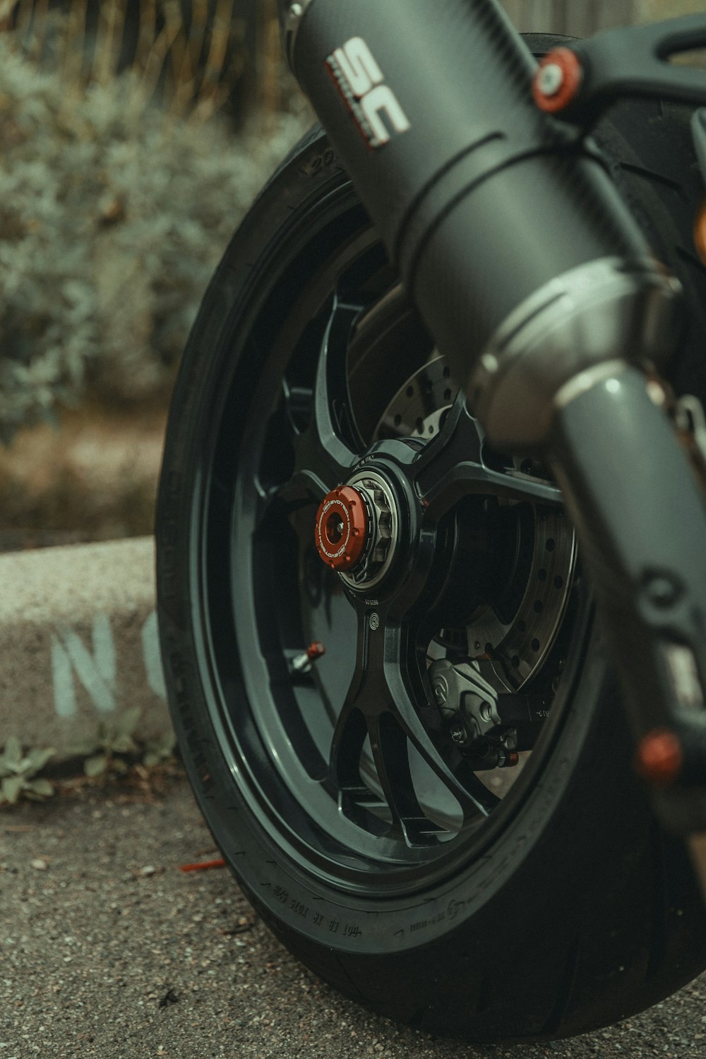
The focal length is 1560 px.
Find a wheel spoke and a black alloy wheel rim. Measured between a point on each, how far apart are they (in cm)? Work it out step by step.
Wheel spoke: at (390, 747), depth ~ 100.4 cm
Black alloy wheel rim: at (281, 596), depth ~ 115.7 cm
Offset in the image plane ~ 12.0 cm
Depth offset = 115.7 - 100.4 = 15.3 cm
Straight-line distance = sqrt(offset in the image plane**2 + depth offset**2) = sqrt(12.0**2 + 15.3**2) = 19.4 cm
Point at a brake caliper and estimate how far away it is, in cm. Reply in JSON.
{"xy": [485, 713], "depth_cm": 96.3}
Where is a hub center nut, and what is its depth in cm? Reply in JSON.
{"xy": [358, 529], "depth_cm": 94.9}
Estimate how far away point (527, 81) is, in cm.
74.0
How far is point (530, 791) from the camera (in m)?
0.826
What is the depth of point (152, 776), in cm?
132.2
